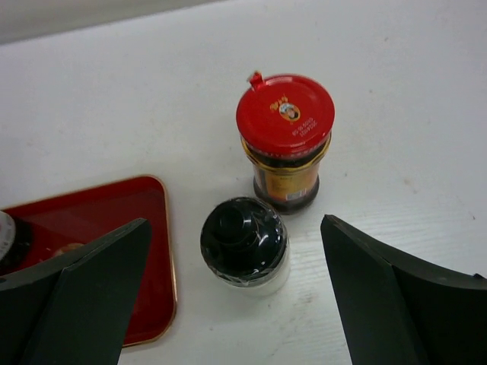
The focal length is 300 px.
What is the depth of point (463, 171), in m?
0.30
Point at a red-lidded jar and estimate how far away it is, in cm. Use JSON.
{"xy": [287, 137], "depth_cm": 19.1}
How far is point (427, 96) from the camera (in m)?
0.35
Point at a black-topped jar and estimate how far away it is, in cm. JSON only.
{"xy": [243, 239], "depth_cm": 17.1}
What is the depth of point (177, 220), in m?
0.32
